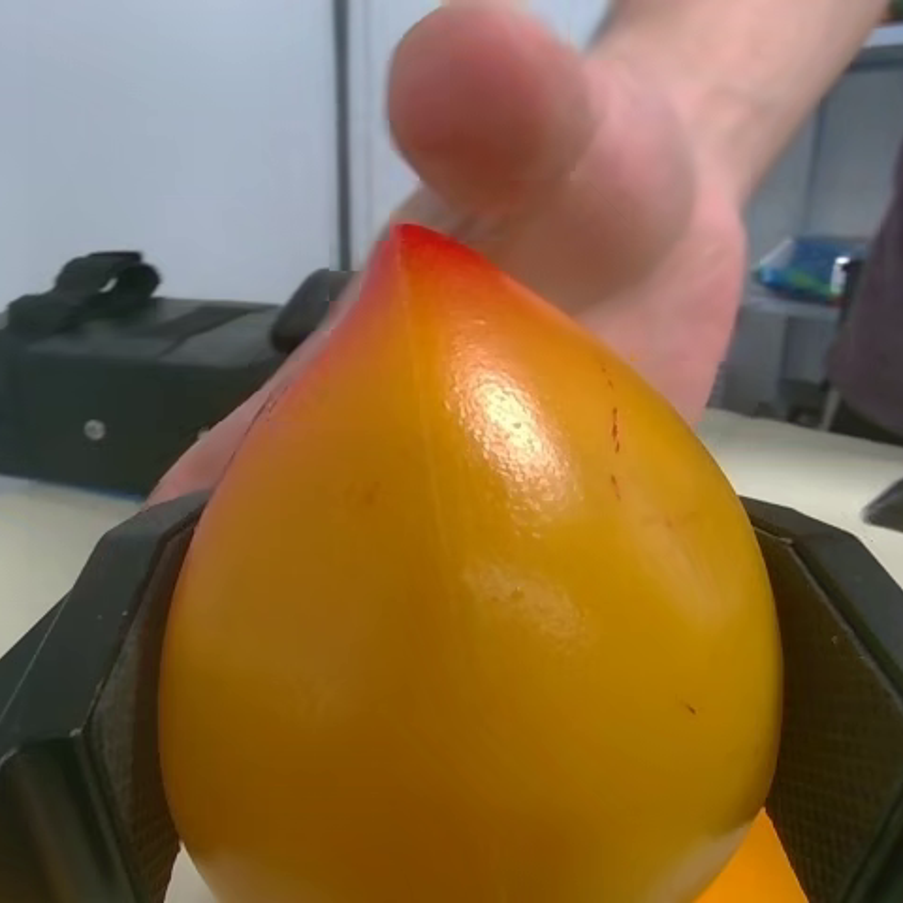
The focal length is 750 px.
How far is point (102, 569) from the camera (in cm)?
7.3
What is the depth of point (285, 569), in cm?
6.4
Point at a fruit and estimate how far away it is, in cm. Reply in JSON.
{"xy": [475, 666], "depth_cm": 5.8}
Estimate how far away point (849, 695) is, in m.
0.065
